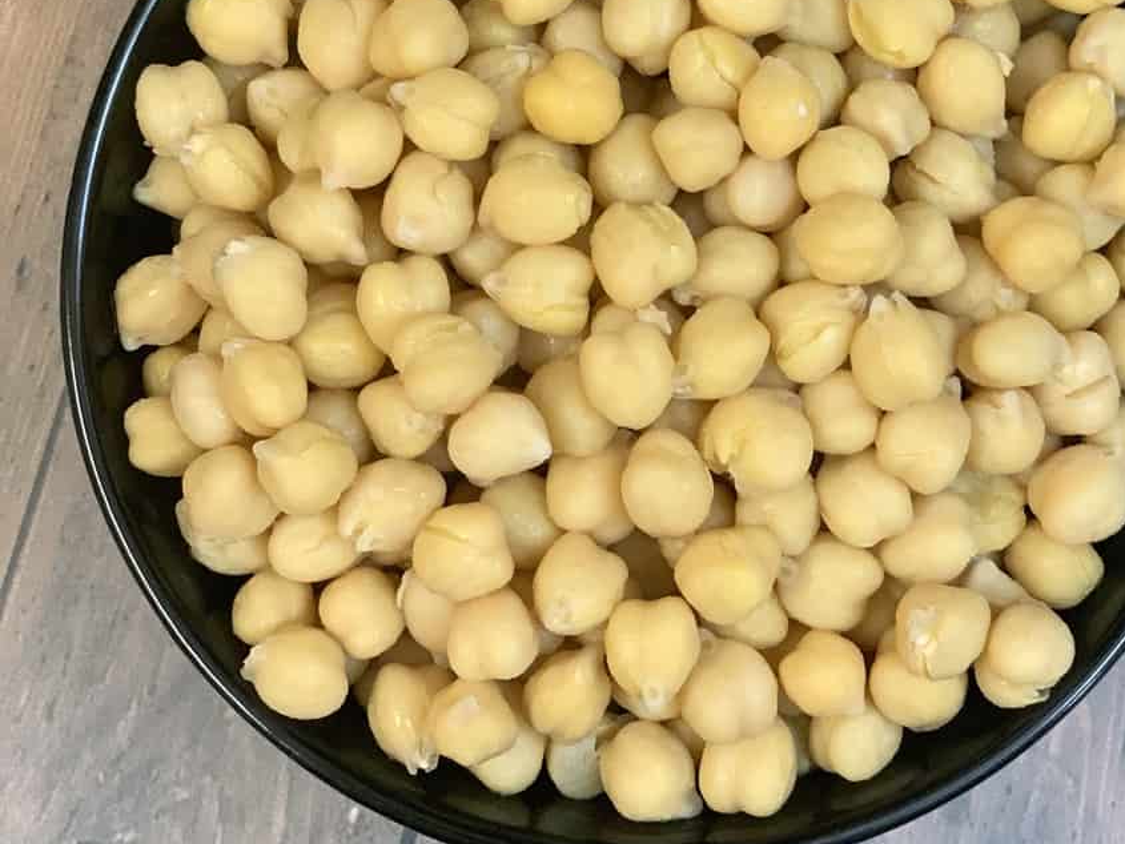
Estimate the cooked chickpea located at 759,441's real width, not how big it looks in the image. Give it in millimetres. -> I'd say 14 millimetres.
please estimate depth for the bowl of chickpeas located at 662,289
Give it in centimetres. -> Its depth is about 33.8 centimetres.
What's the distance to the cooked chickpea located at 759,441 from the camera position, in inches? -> Its depth is about 13.1 inches.
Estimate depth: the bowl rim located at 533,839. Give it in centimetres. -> The camera is 33.8 centimetres from the bowl rim located at 533,839.
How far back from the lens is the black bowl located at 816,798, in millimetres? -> That's 344 millimetres.
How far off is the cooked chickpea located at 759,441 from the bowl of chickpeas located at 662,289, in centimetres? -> About 2.2 centimetres.
